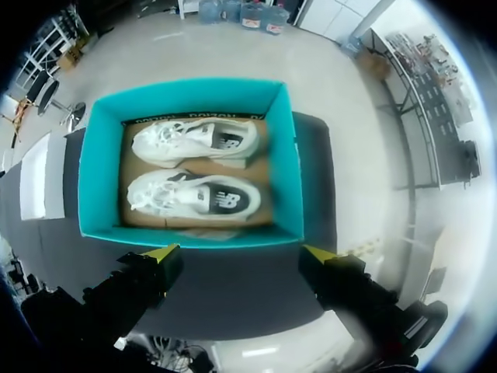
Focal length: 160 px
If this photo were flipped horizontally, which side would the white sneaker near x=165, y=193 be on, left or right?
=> right
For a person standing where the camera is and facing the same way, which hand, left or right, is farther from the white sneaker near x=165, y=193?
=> right
